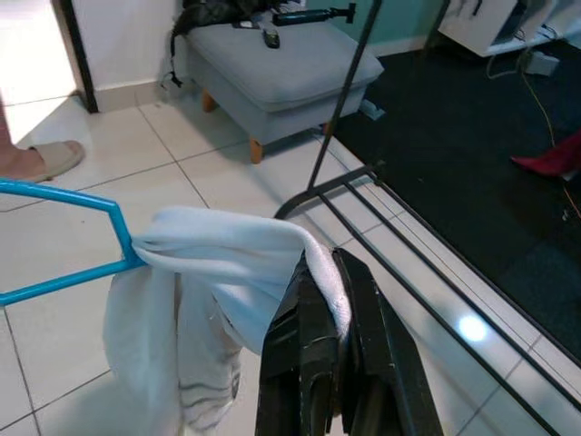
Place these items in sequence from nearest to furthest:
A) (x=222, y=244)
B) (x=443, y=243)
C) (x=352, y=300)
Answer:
1. (x=352, y=300)
2. (x=222, y=244)
3. (x=443, y=243)

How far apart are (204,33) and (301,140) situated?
45.8cm

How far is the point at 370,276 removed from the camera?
0.08m

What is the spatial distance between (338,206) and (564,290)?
683 mm

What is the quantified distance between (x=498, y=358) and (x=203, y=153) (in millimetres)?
988

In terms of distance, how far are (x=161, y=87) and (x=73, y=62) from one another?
10.24 inches

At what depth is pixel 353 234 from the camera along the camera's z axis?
100.1 cm

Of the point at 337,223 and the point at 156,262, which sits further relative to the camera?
the point at 337,223

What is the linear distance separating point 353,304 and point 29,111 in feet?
4.60

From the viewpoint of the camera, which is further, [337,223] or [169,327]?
[337,223]

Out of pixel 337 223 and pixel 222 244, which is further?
pixel 337 223

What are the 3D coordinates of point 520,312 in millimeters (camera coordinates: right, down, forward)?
(611, 266, 974)

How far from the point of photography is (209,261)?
0.13 metres

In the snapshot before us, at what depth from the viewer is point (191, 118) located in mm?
1264

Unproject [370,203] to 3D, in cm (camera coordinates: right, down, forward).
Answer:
(25.1, -3.2, 115.5)

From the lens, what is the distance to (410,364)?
65 millimetres

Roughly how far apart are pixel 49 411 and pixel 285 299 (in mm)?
848

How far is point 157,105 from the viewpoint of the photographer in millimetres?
1274

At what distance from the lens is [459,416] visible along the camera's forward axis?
31.42 inches

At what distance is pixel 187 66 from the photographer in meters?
1.19

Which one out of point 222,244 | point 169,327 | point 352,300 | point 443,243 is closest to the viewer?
point 352,300

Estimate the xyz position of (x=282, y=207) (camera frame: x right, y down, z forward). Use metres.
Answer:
(-0.022, -0.015, 0.962)

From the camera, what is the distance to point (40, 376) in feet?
2.39
